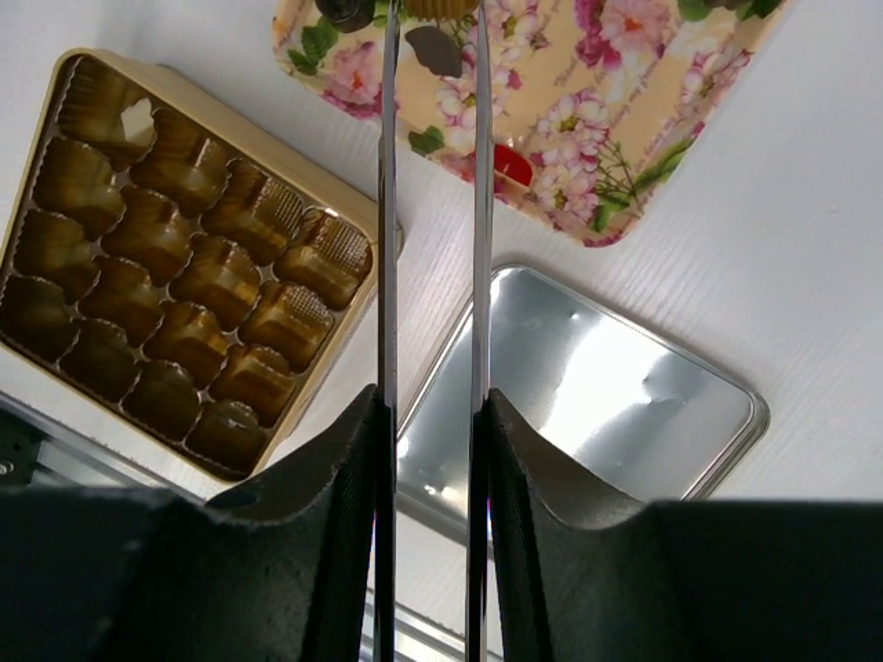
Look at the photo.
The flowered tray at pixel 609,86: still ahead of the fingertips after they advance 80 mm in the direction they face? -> yep
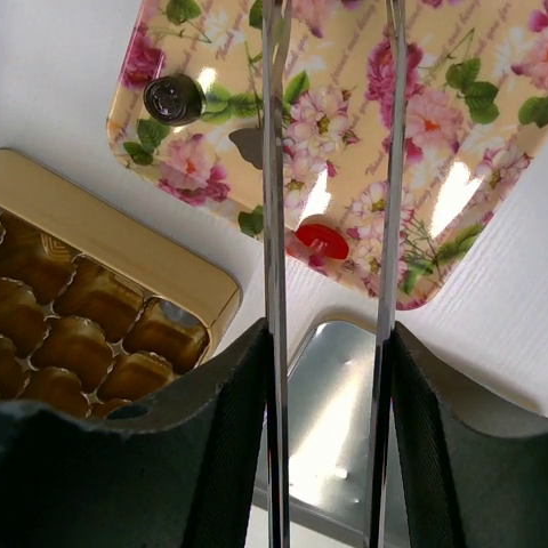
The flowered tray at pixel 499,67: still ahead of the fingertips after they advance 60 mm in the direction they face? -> yep
